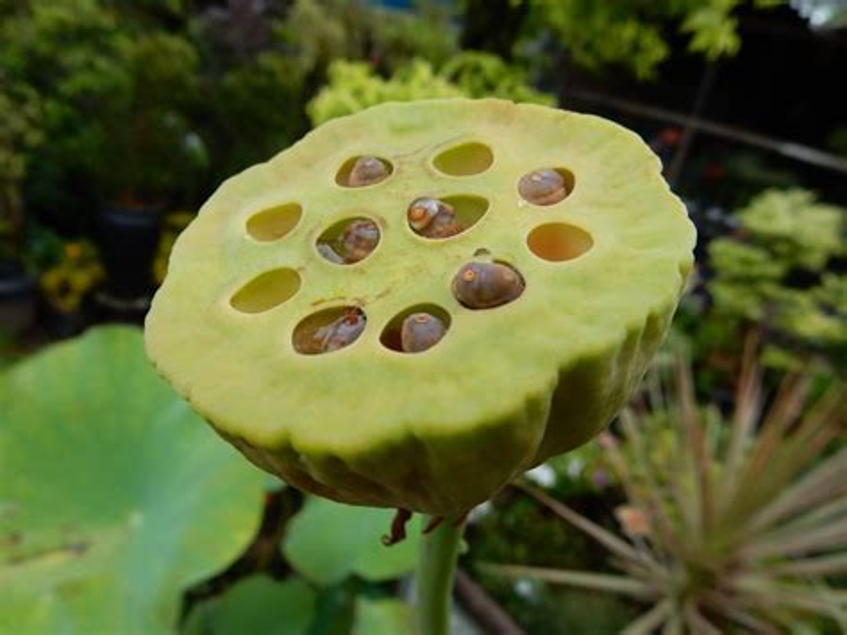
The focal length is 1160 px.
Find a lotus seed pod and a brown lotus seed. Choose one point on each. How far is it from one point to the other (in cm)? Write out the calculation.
Lotus seed pod: pixel (479, 353), depth ≈ 20.0 cm
Brown lotus seed: pixel (486, 285), depth ≈ 20.5 cm
Difference across the image ≈ 1.2 cm
Depth difference = 20.5 - 20.0 = 0.5 cm
Total distance = √(difference across the image² + depth difference²) = √(1.2² + 0.5²) = 1.3 cm
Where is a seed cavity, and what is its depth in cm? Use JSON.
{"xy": [445, 215], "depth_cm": 21.7}
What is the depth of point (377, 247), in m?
0.216
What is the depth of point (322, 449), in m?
0.196
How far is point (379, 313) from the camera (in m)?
0.209
